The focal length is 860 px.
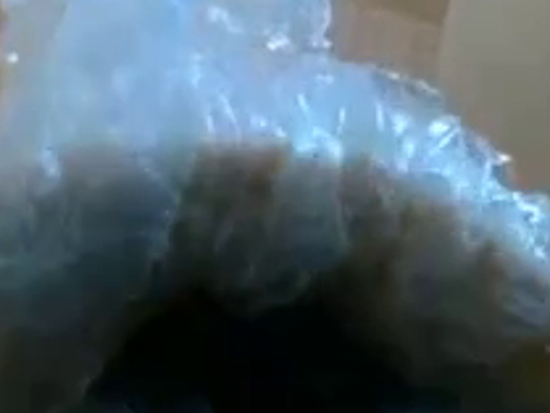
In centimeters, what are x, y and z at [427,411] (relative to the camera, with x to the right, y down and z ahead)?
(1.2, 1.7, 7.4)

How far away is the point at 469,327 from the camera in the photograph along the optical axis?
0.317 feet

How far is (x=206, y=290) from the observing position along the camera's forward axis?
0.10 metres

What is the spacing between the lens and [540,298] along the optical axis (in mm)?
97

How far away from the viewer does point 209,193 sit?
9.0 cm

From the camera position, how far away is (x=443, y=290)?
0.10 meters

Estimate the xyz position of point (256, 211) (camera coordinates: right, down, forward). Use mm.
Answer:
(-2, 1, 91)

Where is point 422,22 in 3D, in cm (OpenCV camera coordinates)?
(2.2, -2.8, 13.2)

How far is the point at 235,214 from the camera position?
0.300 feet

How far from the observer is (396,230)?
94mm

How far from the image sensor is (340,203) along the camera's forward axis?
92mm

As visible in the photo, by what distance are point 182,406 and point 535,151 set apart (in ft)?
0.28

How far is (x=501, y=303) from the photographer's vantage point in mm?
96
